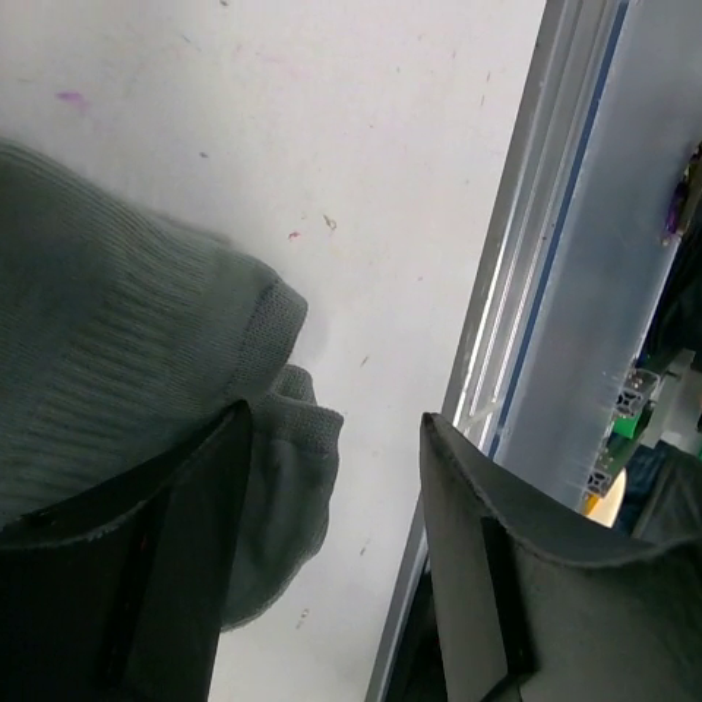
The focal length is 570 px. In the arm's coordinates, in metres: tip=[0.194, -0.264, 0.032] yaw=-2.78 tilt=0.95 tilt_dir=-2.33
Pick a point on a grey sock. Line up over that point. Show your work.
Grey sock: at (53, 351)
Spot straight below the gripper: (321, 416)
Gap right in the image ≈ -0.056 m
Gap up in the image ≈ 0.038 m
Image right, in the arm's axes = (cos(yaw), sin(yaw)) = (cos(-2.78), sin(-2.78)) = (-0.935, -0.354)
Image up, in the arm's axes = (-sin(yaw), cos(yaw)) = (0.354, -0.935)
Move = gap right × image right + gap up × image up = -0.056 × (-0.935, -0.354) + 0.038 × (0.354, -0.935) = (0.066, -0.016) m
Goal = tip + move = (0.194, -0.264) + (0.066, -0.016) = (0.260, -0.280) m
Length of the move = √(0.066² + (-0.016)²) = 0.068 m
Lined up before the move (within 0.02 m)? 0.068 ≥ 0.02, so no
